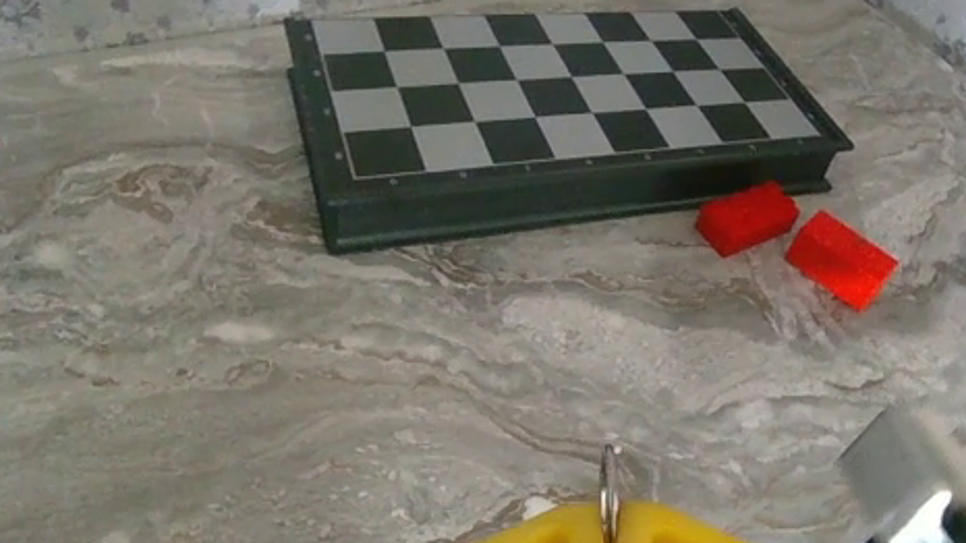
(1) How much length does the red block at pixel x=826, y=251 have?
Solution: about 0.060 m
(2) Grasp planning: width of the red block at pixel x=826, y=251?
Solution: about 0.039 m
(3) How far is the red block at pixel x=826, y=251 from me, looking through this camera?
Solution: about 0.510 m
